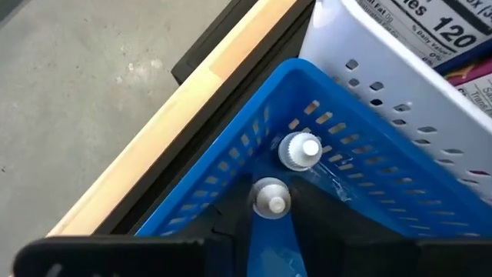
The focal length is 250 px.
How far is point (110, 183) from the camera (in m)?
0.13
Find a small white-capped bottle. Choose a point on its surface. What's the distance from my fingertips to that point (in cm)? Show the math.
Where the fingertips would meet: at (271, 184), depth ≈ 11.0 cm
Small white-capped bottle: at (272, 195), depth ≈ 9.3 cm
Ahead = object depth - fingertip depth = 9.3 - 11.0 = -1.7 cm
Right of the fingertips ≈ -0.1 cm
Down from the fingertips ≈ 0.1 cm
Straight-line distance = √(ahead² + right² + down²) = √((-1.7)² + (-0.1)² + 0.1²) = 1.7 cm
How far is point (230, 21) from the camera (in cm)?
47.8
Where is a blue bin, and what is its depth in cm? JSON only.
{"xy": [374, 170], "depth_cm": 11.1}
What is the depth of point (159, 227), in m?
0.08
